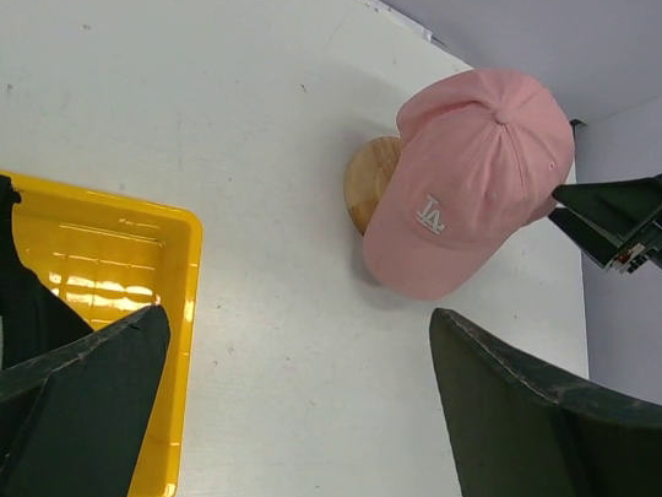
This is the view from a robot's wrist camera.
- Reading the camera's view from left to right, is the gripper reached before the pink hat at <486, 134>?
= yes
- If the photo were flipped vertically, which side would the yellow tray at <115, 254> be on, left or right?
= left
